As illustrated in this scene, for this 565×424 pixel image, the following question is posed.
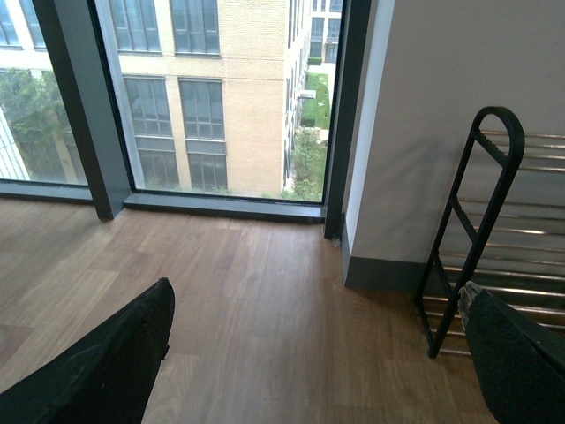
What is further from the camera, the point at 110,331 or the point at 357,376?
the point at 357,376

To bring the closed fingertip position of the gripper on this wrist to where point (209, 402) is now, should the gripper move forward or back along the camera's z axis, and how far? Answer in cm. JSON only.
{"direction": "forward", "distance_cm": 53.5}

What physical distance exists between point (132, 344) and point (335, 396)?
66.6 cm

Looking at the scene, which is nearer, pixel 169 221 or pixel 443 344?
pixel 443 344

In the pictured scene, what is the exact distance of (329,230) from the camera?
42.57 inches

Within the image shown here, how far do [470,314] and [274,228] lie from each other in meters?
1.03

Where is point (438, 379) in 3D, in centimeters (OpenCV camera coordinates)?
(30.5, 31.7, 68.2)

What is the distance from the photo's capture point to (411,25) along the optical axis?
0.58 m

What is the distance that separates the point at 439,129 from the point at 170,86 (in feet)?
2.61

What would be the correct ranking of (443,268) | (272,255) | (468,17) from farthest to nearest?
1. (272,255)
2. (443,268)
3. (468,17)

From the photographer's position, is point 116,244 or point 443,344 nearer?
point 443,344

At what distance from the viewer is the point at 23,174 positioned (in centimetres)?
131.8

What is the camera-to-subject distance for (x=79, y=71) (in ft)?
3.14

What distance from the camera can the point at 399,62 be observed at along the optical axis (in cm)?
61.5

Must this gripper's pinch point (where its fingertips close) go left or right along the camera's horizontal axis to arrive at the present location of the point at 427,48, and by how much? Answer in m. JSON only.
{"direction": "right", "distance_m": 0.239}

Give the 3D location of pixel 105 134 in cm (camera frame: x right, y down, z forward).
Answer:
(-55.6, -25.9, 110.3)

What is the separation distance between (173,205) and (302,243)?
0.47m

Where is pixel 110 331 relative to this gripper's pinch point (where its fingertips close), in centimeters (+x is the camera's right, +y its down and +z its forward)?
(-4.5, 0.3, -2.8)

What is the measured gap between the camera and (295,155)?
115.0 centimetres

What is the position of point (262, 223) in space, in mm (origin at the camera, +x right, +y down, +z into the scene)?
(-63, 23, 1150)

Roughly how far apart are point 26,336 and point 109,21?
854 millimetres

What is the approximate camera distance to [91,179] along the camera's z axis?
1127mm

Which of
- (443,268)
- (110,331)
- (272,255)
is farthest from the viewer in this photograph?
(272,255)

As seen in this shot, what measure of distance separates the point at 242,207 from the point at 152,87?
0.47 m

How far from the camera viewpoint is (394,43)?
601 mm

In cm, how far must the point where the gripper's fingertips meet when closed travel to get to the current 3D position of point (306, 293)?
79.7

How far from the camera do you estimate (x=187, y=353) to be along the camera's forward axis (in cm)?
72.6
